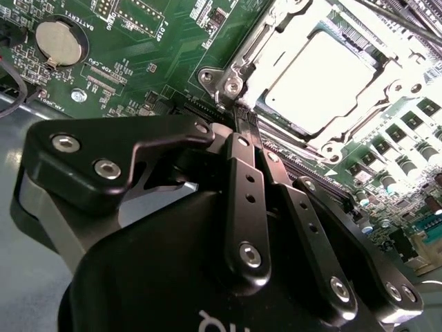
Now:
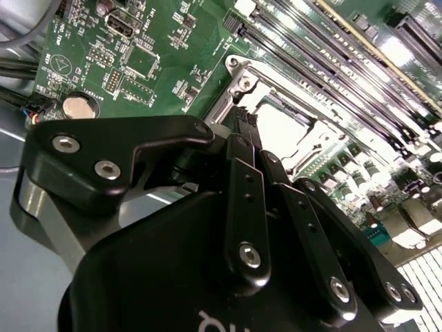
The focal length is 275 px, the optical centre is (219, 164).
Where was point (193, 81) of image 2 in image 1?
[220, 0]
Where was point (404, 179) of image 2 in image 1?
out of view
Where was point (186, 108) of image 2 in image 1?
[209, 42]
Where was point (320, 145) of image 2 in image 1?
[386, 99]
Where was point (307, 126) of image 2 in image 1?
[374, 70]
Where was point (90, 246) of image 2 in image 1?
on the gripper
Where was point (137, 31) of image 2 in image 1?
out of view
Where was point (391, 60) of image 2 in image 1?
out of view
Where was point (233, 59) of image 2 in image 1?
out of view
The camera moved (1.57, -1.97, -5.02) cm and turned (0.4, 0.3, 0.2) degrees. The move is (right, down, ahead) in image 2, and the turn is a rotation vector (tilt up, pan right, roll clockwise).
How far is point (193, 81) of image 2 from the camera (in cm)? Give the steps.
Same point in image 1: (220, 0)
Lens distortion: small
With the camera's turn undone = (220, 0) rotated by (-0.4, -0.3, -0.2) degrees = (218, 3)
Disparity in y = 3 - 81 = -78 px
Pixels from centre = 3 - 164 = -161 px
Depth = (focal length * move down - pixels from centre * move ahead) / disparity = (275 * (-1.97) - (-161) * (-5.02)) / (-78) = (-541.75 - 808.22) / (-78) = -1349.97 / (-78) = 17.3 cm
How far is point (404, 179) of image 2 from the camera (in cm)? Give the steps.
Same point in image 1: out of view, so can't triangulate
Estimated depth ~ 21.5 cm
